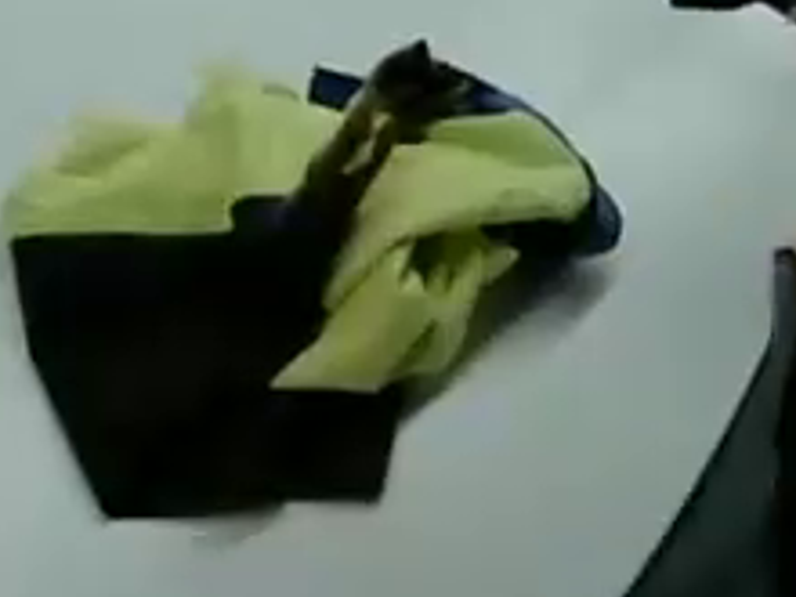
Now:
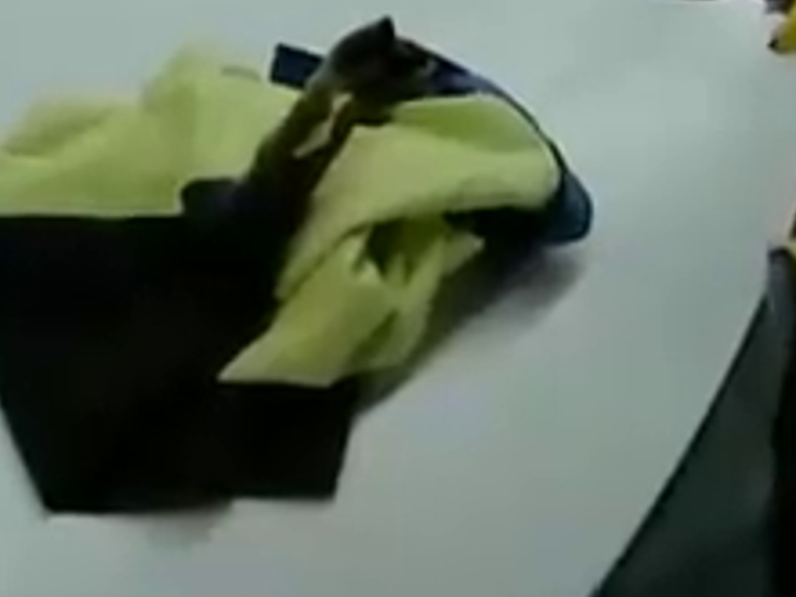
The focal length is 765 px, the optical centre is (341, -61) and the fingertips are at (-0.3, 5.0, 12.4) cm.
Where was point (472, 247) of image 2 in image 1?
[509, 258]
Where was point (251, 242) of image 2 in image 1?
[297, 256]
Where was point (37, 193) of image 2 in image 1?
[90, 211]
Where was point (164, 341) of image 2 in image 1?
[195, 352]
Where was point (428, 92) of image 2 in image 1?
[463, 110]
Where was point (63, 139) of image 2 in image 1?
[110, 159]
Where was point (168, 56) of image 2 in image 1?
[201, 74]
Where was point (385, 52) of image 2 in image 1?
[421, 73]
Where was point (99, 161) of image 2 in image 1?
[147, 179]
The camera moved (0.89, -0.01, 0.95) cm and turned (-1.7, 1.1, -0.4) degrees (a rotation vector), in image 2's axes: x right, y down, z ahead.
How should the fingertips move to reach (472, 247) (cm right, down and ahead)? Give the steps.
Match in image 1: (509, 258)
Lens distortion: too large to triangulate
Depth by eye ~ 26.6 cm
Right of the camera ~ 4.9 cm
Down from the camera ~ 11.5 cm
Offset = (right, down, depth) - fingertips = (4.9, 11.5, 26.6) - (-0.3, 5.0, 12.4) = (5.2, 6.5, 14.2) cm
Between the fingers? no
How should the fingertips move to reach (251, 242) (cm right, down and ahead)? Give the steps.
Match in image 1: (297, 256)
Lens distortion: too large to triangulate
Depth by eye ~ 24.2 cm
Right of the camera ~ -3.0 cm
Down from the camera ~ 10.2 cm
Offset = (right, down, depth) - fingertips = (-3.0, 10.2, 24.2) - (-0.3, 5.0, 12.4) = (-2.7, 5.2, 11.8) cm
Between the fingers? no
